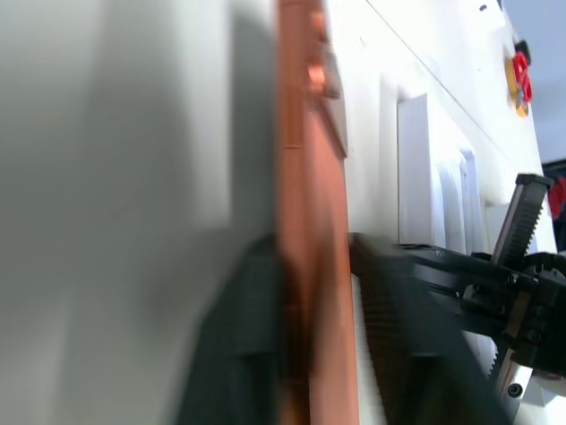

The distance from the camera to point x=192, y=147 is 0.111 meters.
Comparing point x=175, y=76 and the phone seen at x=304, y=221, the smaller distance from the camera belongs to the phone seen at x=304, y=221.
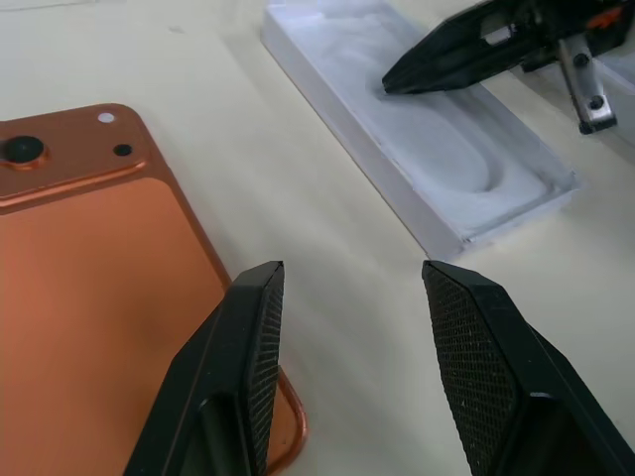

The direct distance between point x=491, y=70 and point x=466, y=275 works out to 0.160 meters.
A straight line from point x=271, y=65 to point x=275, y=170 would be 0.082 meters long.
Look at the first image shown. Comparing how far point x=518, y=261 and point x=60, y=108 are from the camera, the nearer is point x=60, y=108.
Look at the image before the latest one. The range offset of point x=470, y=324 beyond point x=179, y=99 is 0.052 meters.
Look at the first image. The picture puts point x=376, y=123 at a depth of 0.220 meters.
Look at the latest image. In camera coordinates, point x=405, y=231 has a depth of 0.180 meters.
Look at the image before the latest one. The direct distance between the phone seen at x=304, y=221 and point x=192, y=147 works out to 0.049 meters.
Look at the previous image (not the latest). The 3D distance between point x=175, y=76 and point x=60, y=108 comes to 0.037 meters.
